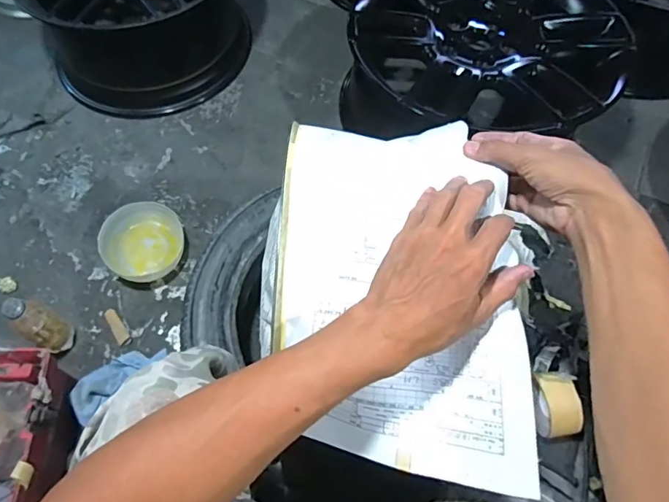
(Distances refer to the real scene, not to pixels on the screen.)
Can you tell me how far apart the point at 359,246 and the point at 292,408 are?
0.161m

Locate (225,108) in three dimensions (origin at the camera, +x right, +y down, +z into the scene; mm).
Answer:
(-268, -347, 1054)

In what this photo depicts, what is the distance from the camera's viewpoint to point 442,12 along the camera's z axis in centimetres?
93.4

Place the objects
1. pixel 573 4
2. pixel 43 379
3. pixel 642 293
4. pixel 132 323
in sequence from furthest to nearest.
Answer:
pixel 573 4 > pixel 132 323 > pixel 43 379 > pixel 642 293

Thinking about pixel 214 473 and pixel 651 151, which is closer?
pixel 214 473

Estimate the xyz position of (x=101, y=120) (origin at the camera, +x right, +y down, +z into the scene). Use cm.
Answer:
(-56.6, -31.4, 101.3)

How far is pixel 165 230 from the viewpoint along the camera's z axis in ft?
2.874

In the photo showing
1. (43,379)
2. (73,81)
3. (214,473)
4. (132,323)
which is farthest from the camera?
(73,81)

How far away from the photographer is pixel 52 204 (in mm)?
915

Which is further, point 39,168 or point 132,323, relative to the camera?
point 39,168

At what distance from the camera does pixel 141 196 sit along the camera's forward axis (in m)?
0.933

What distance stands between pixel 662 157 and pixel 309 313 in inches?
40.28

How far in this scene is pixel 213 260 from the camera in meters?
0.727

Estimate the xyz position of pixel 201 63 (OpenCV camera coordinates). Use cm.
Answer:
(-33.8, -47.4, 107.8)

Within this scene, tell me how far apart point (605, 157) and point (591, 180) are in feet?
2.539

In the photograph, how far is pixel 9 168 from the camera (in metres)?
0.941

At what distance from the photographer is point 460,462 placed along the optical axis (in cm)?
40.7

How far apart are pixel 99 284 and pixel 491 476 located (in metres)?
0.739

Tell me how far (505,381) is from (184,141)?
2.768 feet

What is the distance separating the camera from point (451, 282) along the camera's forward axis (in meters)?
0.363

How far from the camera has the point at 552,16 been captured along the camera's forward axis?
927 mm

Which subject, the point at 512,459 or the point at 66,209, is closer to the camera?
the point at 512,459

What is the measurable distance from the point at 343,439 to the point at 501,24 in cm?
88.0
